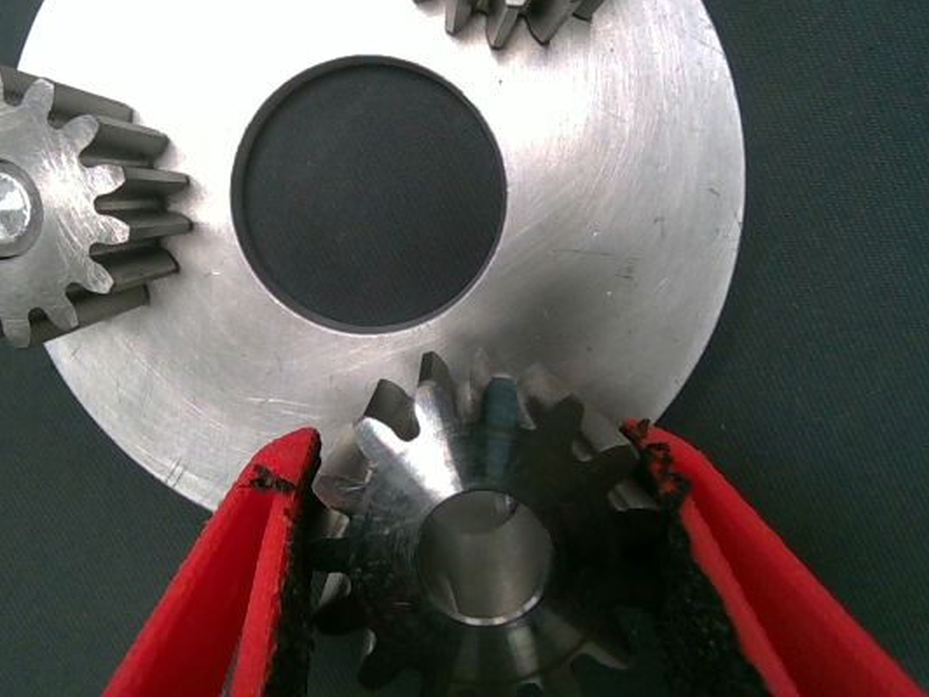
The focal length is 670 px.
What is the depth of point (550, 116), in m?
0.121
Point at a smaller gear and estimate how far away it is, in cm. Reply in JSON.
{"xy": [437, 566], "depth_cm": 7.7}
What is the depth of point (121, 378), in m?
0.129
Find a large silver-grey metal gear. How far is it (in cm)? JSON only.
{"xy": [23, 212], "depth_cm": 10.1}
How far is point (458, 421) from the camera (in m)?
0.078
